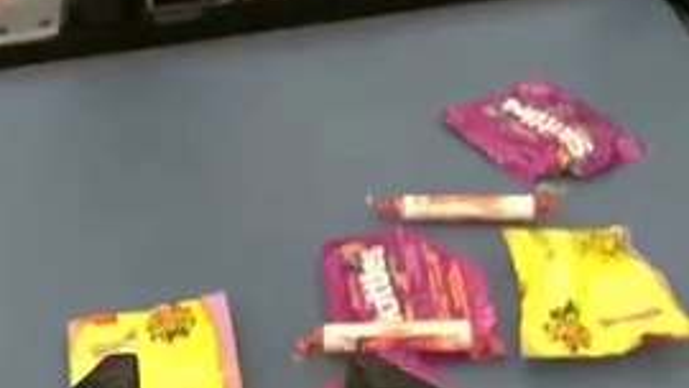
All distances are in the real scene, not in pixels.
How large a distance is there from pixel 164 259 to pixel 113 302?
1.46 inches

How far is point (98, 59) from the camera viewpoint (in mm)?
562

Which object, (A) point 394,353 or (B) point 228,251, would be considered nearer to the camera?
(A) point 394,353

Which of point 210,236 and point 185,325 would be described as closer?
point 185,325

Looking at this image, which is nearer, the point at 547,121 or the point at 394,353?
the point at 394,353

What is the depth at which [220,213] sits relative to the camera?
44.3cm

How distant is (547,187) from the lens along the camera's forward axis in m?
0.444

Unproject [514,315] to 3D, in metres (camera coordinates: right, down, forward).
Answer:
(0.074, 0.055, 0.389)

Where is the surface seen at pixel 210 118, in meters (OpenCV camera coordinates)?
(-0.082, -0.046, 0.507)

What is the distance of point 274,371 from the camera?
365 millimetres

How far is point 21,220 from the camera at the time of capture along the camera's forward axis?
441 millimetres

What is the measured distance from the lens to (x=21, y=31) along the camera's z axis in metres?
0.554

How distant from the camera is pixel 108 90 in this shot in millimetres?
534

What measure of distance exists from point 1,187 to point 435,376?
0.271m

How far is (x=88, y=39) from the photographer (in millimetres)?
558

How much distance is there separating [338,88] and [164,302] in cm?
19.6

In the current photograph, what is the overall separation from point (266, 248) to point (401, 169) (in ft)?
0.301

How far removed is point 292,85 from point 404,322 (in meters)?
0.204

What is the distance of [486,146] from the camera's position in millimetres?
478

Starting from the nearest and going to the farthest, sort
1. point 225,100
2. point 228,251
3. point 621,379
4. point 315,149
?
point 621,379 → point 228,251 → point 315,149 → point 225,100

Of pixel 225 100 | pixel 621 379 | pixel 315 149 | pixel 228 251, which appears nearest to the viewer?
pixel 621 379

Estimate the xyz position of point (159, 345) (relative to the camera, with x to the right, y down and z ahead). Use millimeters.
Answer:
(-82, 68, 360)

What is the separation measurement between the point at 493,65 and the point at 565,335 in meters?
0.224
